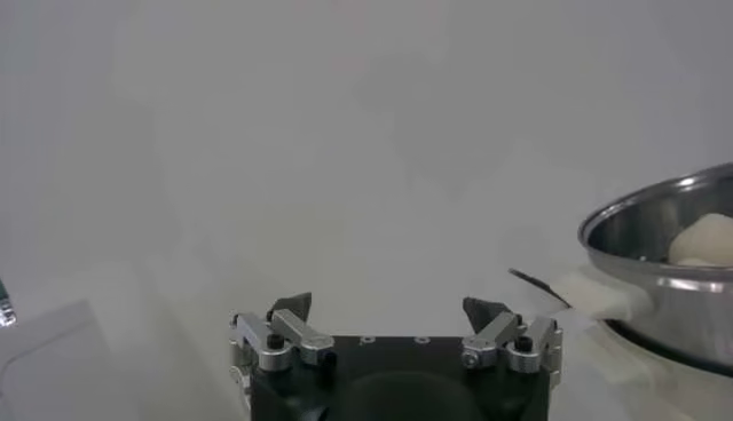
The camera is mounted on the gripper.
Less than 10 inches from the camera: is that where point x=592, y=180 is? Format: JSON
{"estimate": false}
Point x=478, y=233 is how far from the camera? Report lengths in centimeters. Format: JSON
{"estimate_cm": 65.9}
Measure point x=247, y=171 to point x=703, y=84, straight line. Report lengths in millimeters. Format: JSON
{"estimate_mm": 771}
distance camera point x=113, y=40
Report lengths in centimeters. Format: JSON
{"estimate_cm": 65.8}
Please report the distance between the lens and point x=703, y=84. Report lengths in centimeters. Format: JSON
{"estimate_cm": 60.2}
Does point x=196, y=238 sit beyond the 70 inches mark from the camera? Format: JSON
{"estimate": false}
